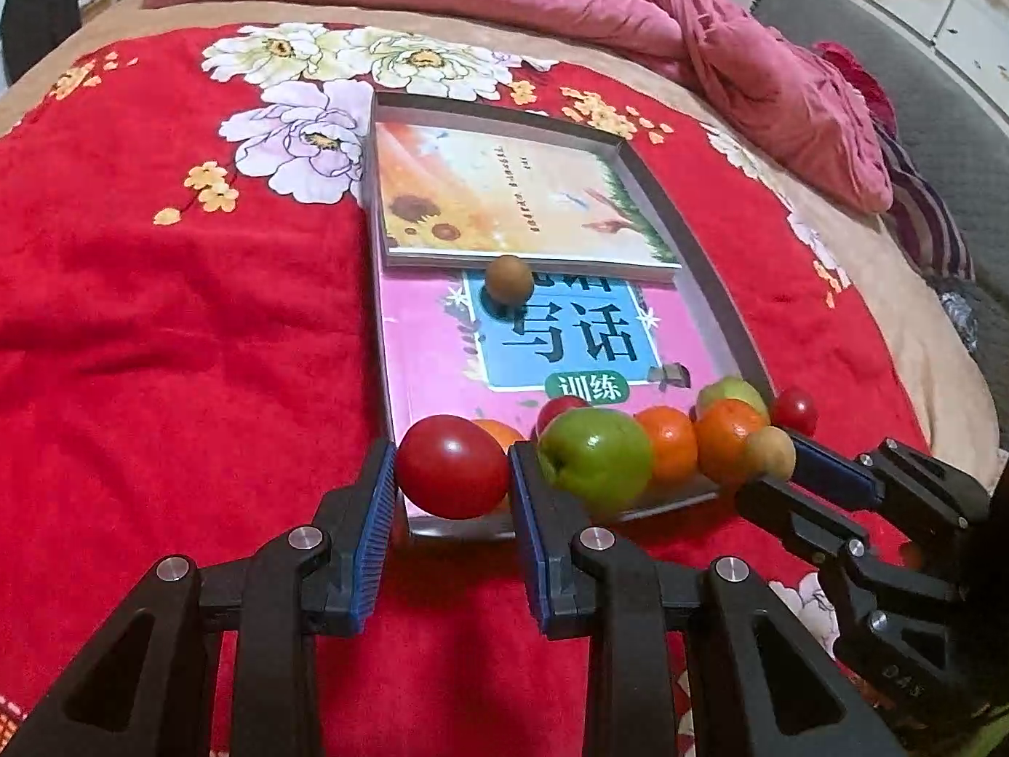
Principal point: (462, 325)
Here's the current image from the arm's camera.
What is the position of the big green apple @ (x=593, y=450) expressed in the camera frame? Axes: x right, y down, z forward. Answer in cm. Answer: (4.5, 3.8, 14.1)
